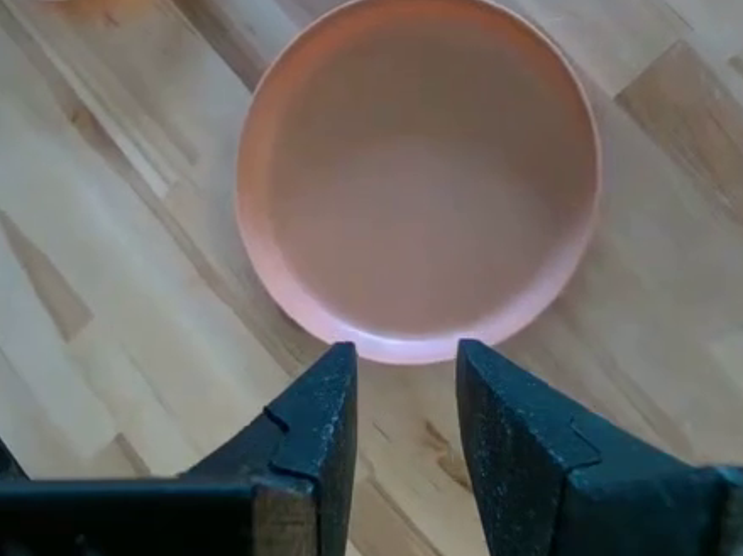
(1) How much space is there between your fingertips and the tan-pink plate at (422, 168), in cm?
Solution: My estimate: 19.7 centimeters.
